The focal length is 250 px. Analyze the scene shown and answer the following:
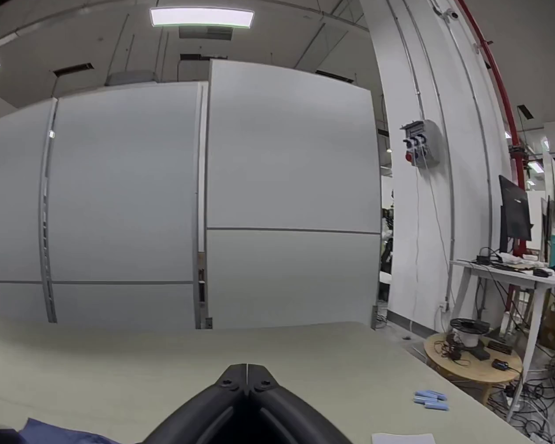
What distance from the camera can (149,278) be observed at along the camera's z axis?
1267mm

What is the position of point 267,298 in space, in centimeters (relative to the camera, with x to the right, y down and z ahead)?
(-5.6, 45.4, 143.8)

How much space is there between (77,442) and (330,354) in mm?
800

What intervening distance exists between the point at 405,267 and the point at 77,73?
28.645 ft

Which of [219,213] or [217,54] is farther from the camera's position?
[217,54]

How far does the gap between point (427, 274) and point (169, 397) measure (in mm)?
2166

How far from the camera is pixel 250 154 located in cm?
145.2

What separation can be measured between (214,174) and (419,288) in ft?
6.409

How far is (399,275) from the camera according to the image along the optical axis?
7.512 ft

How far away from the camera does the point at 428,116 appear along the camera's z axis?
1964 mm

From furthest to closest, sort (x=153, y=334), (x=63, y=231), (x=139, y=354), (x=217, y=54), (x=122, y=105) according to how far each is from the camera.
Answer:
(x=217, y=54) → (x=122, y=105) → (x=63, y=231) → (x=153, y=334) → (x=139, y=354)

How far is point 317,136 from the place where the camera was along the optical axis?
5.218 ft

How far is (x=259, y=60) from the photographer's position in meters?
6.228

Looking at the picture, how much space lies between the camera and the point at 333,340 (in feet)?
2.970

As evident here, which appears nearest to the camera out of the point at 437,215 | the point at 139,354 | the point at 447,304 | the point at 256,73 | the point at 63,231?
the point at 139,354

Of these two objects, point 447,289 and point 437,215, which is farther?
point 437,215

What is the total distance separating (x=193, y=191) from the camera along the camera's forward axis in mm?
1359

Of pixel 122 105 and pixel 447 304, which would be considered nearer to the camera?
pixel 122 105

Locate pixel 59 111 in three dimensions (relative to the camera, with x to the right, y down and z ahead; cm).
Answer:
(-137.6, -81.5, 113.0)

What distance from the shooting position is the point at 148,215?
4.212 feet

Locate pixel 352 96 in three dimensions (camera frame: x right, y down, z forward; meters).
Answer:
(0.567, -0.941, 1.702)

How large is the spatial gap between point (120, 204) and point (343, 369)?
4.503 feet

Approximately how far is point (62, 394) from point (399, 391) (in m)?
0.934
